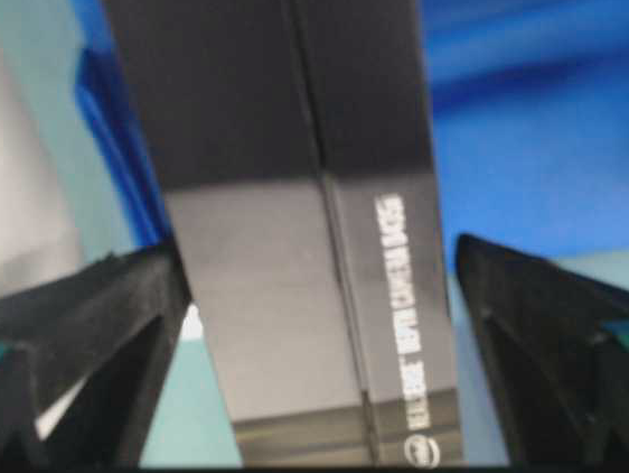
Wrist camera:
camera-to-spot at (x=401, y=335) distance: 15.4 cm
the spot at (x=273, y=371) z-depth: 15.7 cm
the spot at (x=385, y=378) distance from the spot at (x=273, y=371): 2.5 cm
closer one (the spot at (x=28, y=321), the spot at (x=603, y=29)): The spot at (x=28, y=321)
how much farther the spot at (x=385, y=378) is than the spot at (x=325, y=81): 3.5 cm
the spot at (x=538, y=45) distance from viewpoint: 21.2 cm
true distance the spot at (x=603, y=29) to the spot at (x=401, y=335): 12.0 cm
